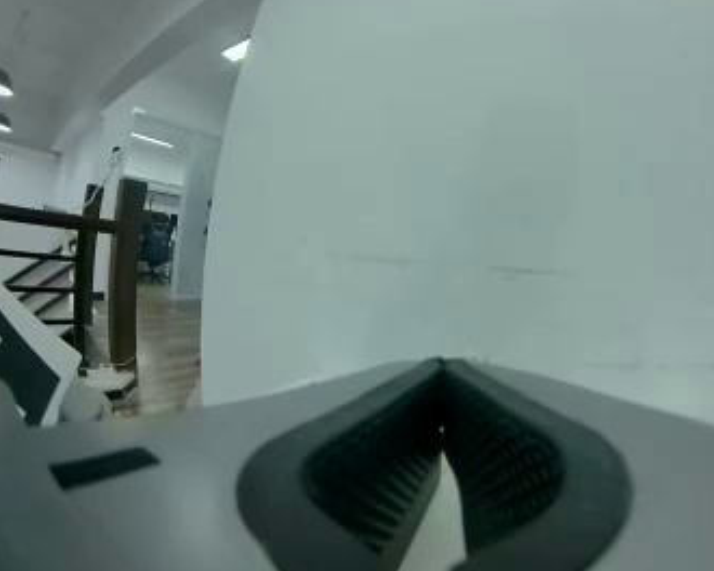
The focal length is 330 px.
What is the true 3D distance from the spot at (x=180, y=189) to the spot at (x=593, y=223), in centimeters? Straight line: 469.0 cm.
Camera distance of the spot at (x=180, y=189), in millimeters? Depth: 4107 mm.
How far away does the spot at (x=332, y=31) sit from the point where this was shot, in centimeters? About 72.3 cm.
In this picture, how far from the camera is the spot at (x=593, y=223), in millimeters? The spot at (x=593, y=223) sits about 433 mm away.
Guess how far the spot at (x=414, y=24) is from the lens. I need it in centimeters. Around 58.1 cm.
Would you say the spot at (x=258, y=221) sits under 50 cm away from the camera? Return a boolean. False
